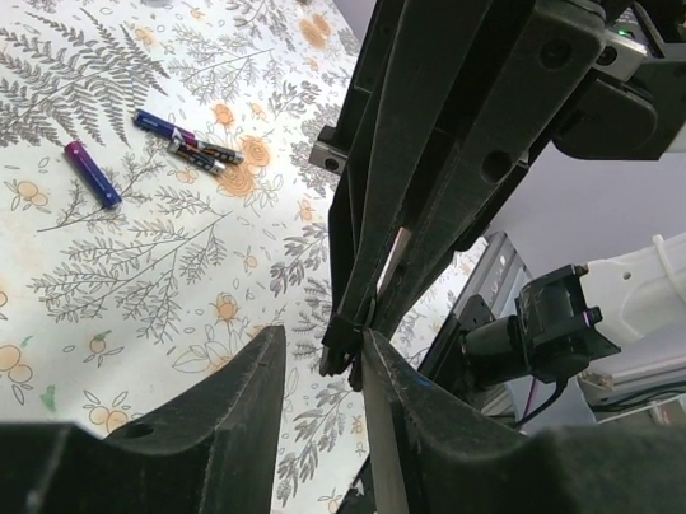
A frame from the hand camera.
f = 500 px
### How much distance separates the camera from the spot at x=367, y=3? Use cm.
70.2

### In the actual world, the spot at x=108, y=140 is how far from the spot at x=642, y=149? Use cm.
29.3

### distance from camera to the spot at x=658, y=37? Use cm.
16.7

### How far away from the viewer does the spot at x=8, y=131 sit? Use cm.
27.1

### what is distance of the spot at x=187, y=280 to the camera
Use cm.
31.6

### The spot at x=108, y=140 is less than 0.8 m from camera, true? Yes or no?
yes

